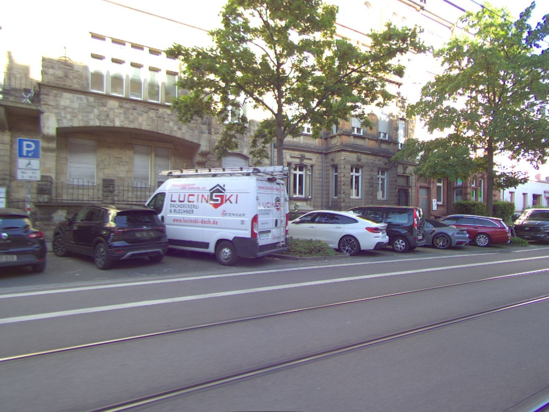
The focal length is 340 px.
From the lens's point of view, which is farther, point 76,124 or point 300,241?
point 76,124

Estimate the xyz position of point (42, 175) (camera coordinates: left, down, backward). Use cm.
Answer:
(856, -107, -1226)

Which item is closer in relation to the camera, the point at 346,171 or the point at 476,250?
the point at 476,250

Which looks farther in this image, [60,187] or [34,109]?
[60,187]

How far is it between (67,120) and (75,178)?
8.74ft

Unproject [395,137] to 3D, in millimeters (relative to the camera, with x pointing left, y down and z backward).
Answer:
(-9156, -4979, -25802)

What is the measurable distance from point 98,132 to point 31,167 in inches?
188

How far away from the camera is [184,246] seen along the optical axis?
10.00 meters

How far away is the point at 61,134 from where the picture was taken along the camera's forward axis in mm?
14300

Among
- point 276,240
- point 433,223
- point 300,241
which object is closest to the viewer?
point 276,240

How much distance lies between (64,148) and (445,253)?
16123 mm

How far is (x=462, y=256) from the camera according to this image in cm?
1202

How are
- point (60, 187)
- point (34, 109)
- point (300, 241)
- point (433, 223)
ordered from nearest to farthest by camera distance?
point (300, 241)
point (34, 109)
point (60, 187)
point (433, 223)

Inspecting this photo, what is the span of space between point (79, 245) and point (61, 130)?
788 centimetres

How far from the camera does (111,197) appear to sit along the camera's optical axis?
1348cm

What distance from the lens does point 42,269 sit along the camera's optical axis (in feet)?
25.5

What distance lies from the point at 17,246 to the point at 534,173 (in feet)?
152

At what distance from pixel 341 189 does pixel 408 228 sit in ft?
25.1

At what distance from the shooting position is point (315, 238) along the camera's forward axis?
464 inches

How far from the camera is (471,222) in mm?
17134

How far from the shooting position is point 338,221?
12483mm

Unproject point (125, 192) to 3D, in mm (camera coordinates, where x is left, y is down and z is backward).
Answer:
(6968, -612, -15611)

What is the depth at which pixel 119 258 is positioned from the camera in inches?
370
